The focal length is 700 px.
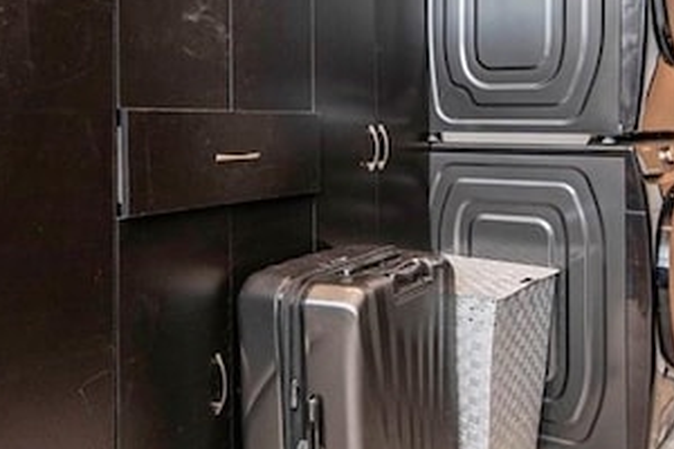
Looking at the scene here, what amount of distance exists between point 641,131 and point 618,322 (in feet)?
2.18

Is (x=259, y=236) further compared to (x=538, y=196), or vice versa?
(x=538, y=196)

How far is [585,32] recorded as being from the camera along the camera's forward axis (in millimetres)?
2271

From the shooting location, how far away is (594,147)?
2.29 m

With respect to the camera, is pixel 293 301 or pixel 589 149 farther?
pixel 589 149

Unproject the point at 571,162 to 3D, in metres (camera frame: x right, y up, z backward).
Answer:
(0.81, 0.21, -2.33)

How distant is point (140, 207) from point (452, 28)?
4.98 ft

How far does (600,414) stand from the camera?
237 centimetres

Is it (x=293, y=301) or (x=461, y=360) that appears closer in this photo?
(x=293, y=301)

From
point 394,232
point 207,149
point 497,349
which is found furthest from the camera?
point 394,232

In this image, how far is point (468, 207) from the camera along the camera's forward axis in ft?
8.58

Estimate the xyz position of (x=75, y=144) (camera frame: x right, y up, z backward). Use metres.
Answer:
(-0.51, 0.16, -1.44)

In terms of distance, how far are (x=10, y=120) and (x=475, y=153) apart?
65.7 inches

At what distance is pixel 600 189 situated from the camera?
2.29m

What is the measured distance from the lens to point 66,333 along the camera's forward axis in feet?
4.79

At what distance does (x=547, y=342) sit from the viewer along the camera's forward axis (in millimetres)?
2408

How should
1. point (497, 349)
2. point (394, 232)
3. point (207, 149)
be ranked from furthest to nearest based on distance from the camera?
point (394, 232)
point (497, 349)
point (207, 149)

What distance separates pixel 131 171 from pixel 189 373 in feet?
1.69

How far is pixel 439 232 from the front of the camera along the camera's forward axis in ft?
8.86

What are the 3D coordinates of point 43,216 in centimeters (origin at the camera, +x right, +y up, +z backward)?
(-55, 2, -139)

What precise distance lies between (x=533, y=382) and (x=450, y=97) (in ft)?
3.54

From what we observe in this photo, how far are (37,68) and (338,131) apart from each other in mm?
990

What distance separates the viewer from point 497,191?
254 cm
